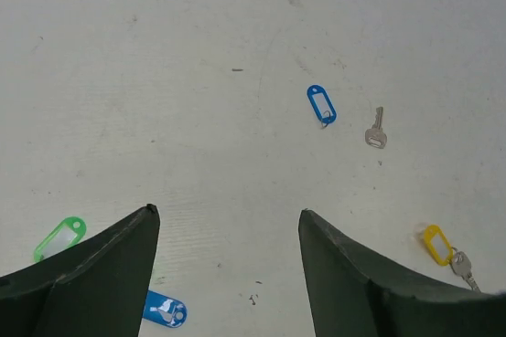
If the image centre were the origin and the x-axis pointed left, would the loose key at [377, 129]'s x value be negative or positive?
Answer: negative
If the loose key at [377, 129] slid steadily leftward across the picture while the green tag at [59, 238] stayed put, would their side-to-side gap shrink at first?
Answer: yes
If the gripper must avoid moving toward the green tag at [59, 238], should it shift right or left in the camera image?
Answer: right
